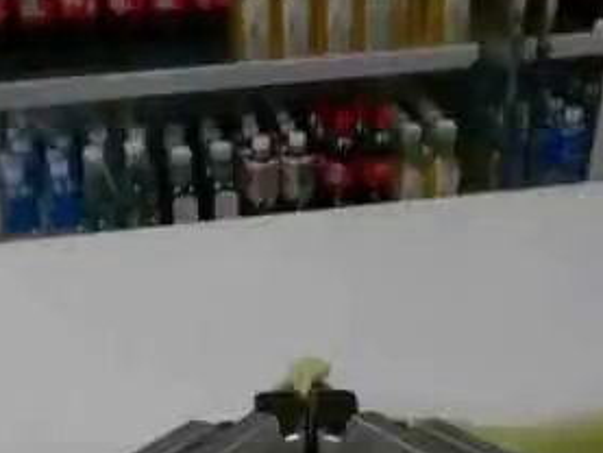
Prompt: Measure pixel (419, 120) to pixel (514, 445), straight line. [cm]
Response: 114.7 centimetres

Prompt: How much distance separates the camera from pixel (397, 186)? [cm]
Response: 140.0 centimetres

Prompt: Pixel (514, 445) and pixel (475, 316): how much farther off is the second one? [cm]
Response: 9.9 centimetres

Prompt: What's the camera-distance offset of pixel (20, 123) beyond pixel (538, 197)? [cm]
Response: 84.1 centimetres

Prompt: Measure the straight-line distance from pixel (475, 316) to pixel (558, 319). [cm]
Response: 4.9 centimetres

